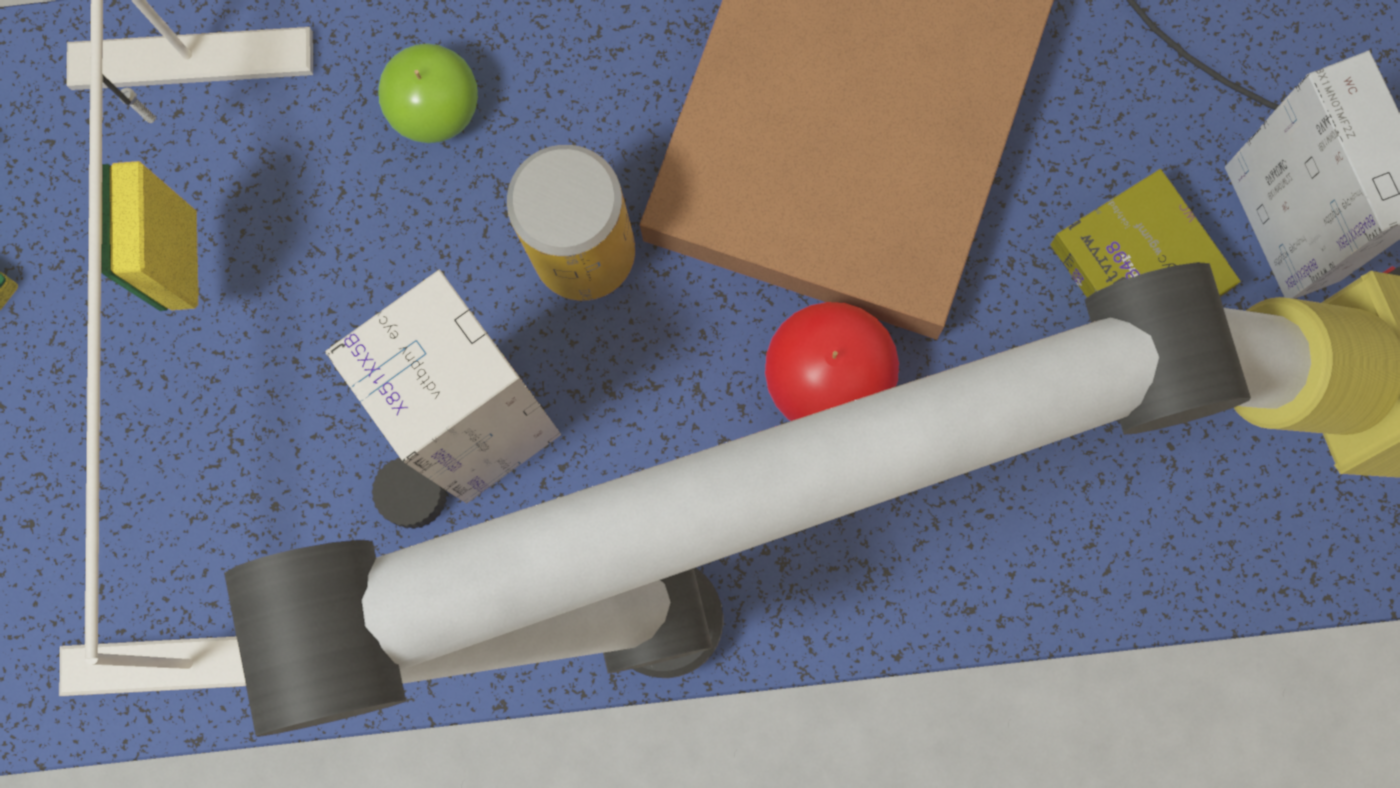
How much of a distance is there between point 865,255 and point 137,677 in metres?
0.516

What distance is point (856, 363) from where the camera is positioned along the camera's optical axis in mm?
1005

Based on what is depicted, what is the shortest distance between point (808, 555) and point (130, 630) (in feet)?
1.392

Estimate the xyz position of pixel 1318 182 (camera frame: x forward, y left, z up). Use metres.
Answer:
(0.967, -0.350, 0.120)

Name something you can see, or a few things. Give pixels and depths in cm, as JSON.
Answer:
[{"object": "cap", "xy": [407, 496], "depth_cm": 105.0}, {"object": "box", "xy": [443, 390], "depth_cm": 88.3}]

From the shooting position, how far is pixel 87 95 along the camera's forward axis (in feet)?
3.697

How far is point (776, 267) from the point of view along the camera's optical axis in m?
1.051

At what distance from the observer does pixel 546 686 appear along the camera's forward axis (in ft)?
3.448

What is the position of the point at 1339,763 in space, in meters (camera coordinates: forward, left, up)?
(1.723, -0.644, -0.372)

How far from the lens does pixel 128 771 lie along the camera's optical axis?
176.0cm

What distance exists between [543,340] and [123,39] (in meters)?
0.343

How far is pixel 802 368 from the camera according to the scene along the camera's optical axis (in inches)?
39.69

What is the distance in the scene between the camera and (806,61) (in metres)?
1.073

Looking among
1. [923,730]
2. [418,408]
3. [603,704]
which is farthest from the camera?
[923,730]

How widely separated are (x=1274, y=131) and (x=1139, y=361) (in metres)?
0.368

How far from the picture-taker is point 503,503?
1.071m

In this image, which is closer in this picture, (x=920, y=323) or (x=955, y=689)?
(x=920, y=323)

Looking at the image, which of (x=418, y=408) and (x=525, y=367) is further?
(x=525, y=367)
